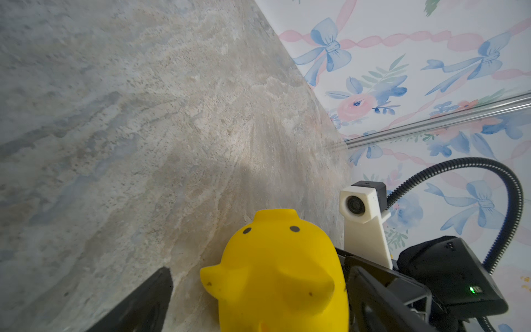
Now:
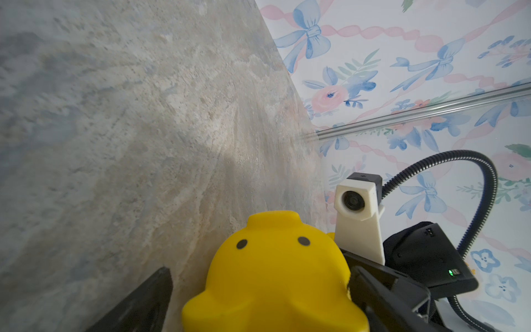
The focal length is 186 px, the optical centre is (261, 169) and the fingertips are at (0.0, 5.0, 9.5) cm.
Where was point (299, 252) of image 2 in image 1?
[290, 236]
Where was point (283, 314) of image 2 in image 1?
[272, 280]
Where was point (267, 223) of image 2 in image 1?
[268, 216]
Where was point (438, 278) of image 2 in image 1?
[458, 295]
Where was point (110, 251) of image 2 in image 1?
[153, 228]
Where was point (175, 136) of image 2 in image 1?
[200, 150]
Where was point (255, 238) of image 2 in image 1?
[257, 227]
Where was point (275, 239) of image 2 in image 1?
[272, 227]
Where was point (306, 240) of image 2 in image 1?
[296, 228]
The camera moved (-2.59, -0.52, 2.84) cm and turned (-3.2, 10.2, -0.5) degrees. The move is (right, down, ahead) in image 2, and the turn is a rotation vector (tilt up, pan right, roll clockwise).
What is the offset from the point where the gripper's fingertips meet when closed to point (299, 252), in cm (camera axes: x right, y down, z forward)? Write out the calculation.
Same point in image 1: (290, 236)
Lens distortion: small
Without the rotation = (290, 236) rotated by (3.2, -10.2, 0.5) degrees = (256, 224)
Shift in x = 256 − 299 = -43 px
Pixels from centre = 256 − 261 = -5 px
Depth = (focal length × move right − pixels from centre × move ahead) / shift = (186 × (-2.59) − (-5) × 2.84) / (-43) = (-481.74 − (-14.2)) / (-43) = -467.54 / (-43) = 10.9 cm
Right of the camera ≈ 2.2 cm
Down from the camera ≈ 4.6 cm
Offset = (right, down, depth) − fingertips = (2.2, 4.6, 10.9) − (0.0, 5.0, 9.5) = (2.2, -0.4, 1.4) cm
If I closed now, would that point be between the fingertips? maybe
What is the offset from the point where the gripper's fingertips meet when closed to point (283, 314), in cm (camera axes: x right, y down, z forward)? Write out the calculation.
Same point in image 1: (272, 280)
Lens distortion: small
Without the rotation = (272, 280) rotated by (3.2, -10.2, 0.5) degrees = (238, 267)
Shift in y = 267 − 314 = -47 px
Pixels from centre = 267 − 169 = 98 px
Depth = (focal length × move down − pixels from centre × move ahead) / shift = (186 × (-0.52) − 98 × 2.84) / (-47) = (-96.72 − 278.32) / (-47) = -375.04 / (-47) = 8.0 cm
Right of the camera ≈ 0.9 cm
Down from the camera ≈ 5.9 cm
Offset = (right, down, depth) − fingertips = (0.9, 5.9, 8.0) − (0.0, 5.0, 9.5) = (0.9, 0.9, -1.5) cm
If I closed now, would that point be between the fingertips? yes
